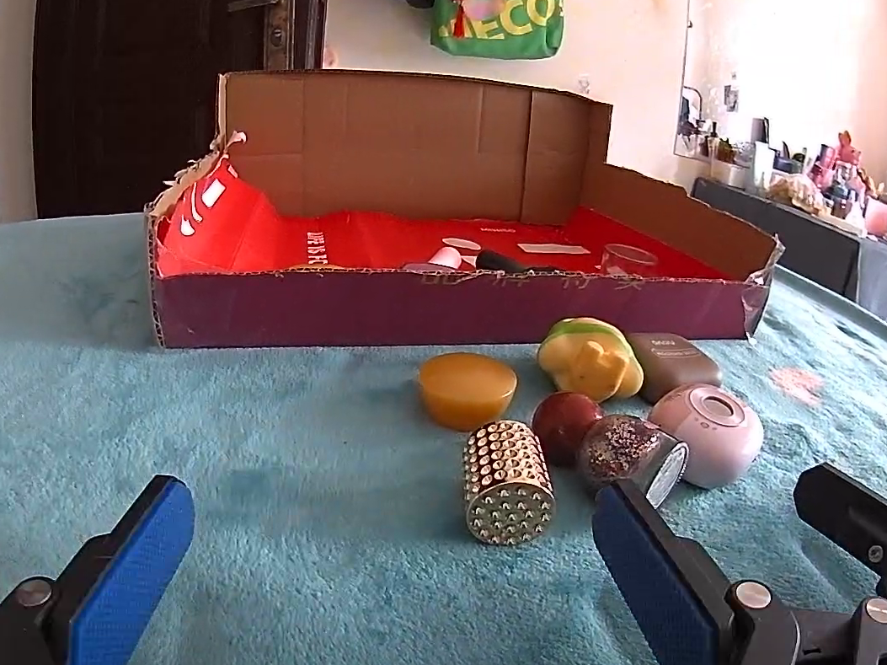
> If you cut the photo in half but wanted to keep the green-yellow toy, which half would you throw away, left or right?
Left.
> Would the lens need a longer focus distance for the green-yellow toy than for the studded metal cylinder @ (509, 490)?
Yes.
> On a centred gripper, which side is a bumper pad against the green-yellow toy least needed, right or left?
Left.
